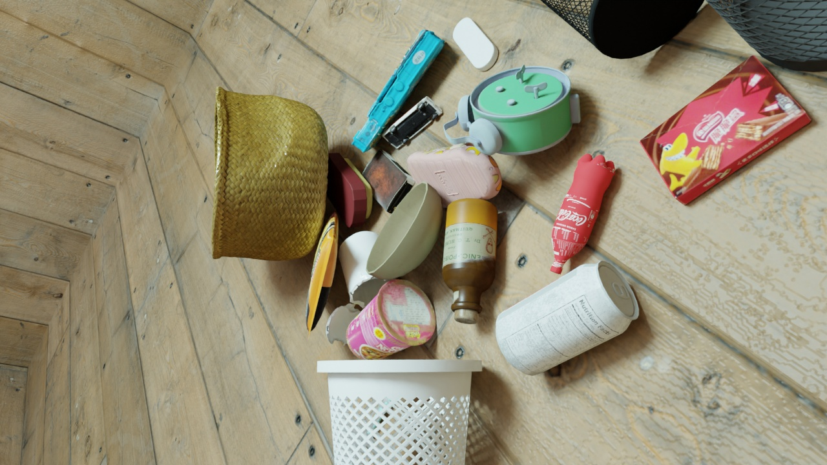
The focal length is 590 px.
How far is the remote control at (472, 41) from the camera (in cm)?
94.7
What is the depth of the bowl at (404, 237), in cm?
83.4
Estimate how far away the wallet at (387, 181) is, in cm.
101.1
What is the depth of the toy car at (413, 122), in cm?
99.4
